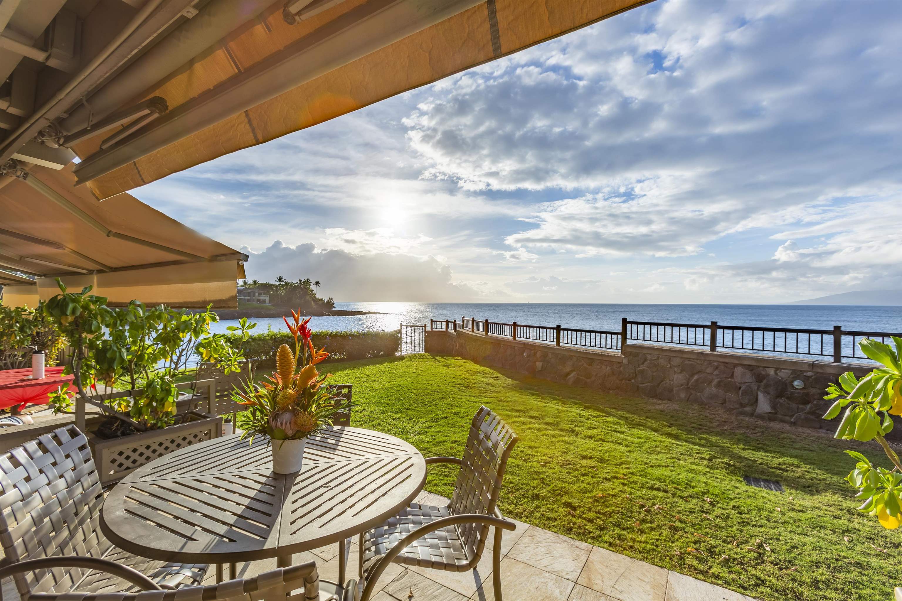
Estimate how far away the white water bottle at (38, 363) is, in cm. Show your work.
Edges: (38, 350), (38, 379)
Real size ≈ 29.2 cm
Size in pixels = 379 - 350 = 29 px
Focal length ≈ 350 px
Distance from the camera = focal length * real size / size in pixels = 350 * 29.2 / 29 = 352.4 cm
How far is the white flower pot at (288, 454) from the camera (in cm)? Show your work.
Edges: (271, 440), (306, 440)
Real size ≈ 16.3 cm
Size in pixels = 306 - 271 = 35 px
Distance from the camera = focal length * real size / size in pixels = 350 * 16.3 / 35 = 163.0 cm
